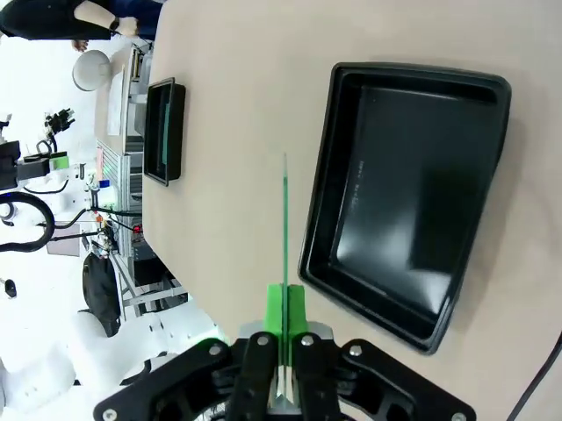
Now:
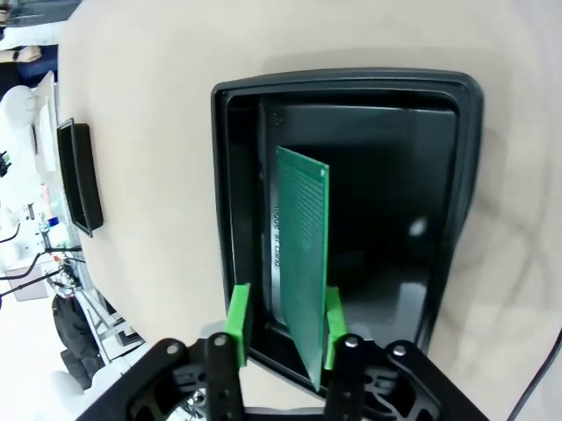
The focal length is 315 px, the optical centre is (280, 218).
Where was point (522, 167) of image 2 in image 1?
[537, 147]
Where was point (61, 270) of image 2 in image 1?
[100, 232]
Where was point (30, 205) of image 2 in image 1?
[82, 165]
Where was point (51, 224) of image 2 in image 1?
[101, 185]
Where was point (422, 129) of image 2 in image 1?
[473, 115]
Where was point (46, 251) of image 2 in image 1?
[91, 209]
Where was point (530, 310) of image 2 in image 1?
[540, 257]
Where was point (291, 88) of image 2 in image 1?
[392, 73]
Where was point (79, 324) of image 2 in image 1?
[107, 285]
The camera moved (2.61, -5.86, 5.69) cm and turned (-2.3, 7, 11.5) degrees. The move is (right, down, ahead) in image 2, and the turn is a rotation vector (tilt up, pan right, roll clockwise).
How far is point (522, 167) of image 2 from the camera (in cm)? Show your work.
Same point in image 1: (537, 147)
Lens distortion: too large to triangulate
Depth by eye ≈ 10.5 cm
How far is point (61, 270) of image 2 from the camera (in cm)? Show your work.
Same point in image 1: (100, 232)
Lens distortion: too large to triangulate
Depth by eye ≈ 159.0 cm
